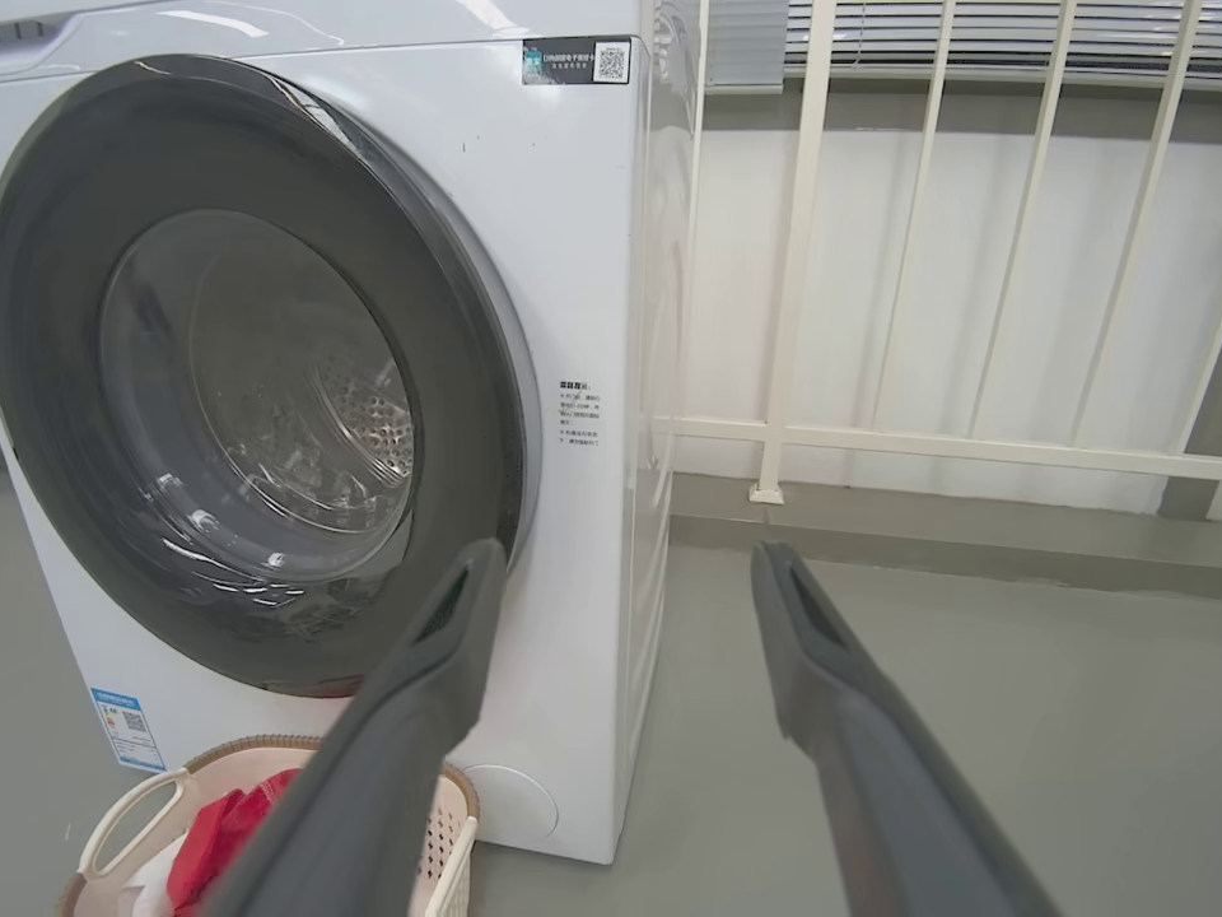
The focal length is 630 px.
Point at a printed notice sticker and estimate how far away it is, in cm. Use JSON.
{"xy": [577, 399], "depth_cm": 43.4}
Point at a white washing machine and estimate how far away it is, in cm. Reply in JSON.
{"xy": [311, 212], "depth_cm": 39.9}
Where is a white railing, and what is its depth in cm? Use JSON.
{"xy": [1041, 454], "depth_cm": 115.4}
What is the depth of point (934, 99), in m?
1.027
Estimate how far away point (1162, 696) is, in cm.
80.8
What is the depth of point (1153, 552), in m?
1.113
